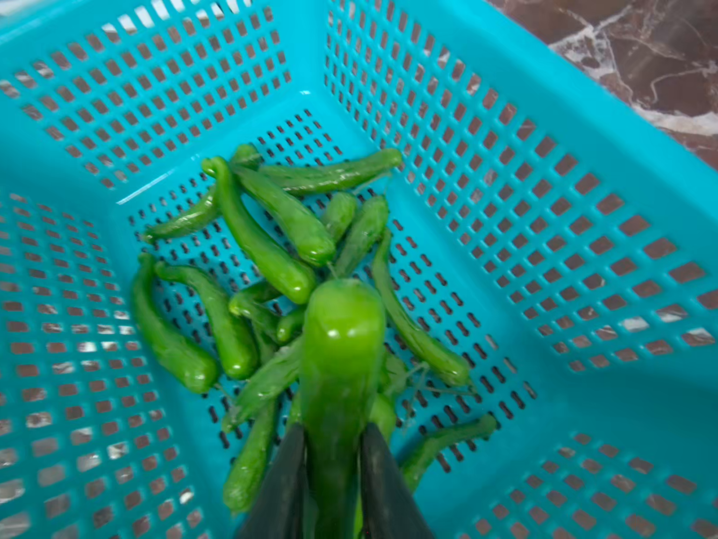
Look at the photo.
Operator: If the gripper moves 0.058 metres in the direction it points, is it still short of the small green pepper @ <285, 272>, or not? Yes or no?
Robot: yes
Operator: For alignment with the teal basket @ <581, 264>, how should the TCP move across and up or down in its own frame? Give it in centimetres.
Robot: Move the gripper 11.4 centimetres right and 2.6 centimetres up.
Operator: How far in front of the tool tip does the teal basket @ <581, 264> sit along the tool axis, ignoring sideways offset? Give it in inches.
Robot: Close to 2.5 inches.
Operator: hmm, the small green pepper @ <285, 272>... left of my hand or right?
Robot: From what I can see, left.
